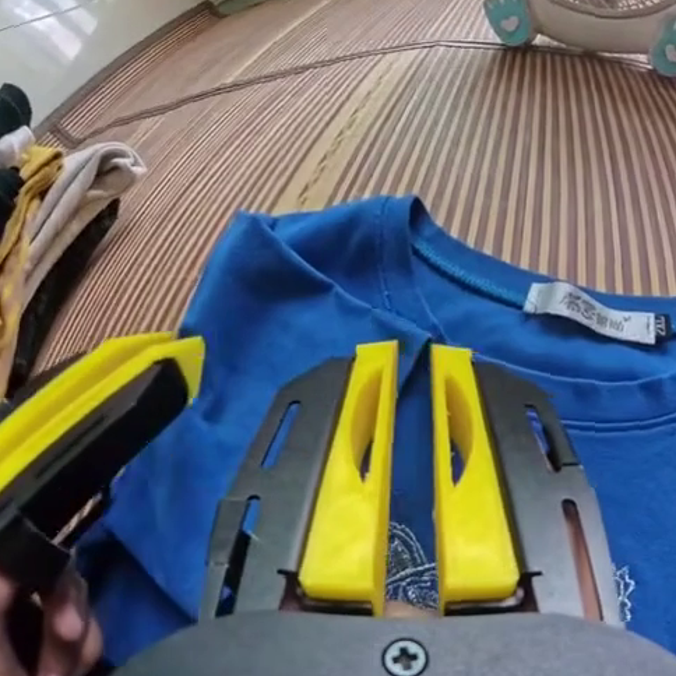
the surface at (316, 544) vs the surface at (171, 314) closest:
the surface at (316, 544)
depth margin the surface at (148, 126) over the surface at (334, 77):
15.6 cm
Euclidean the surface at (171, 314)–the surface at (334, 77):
32.1 cm
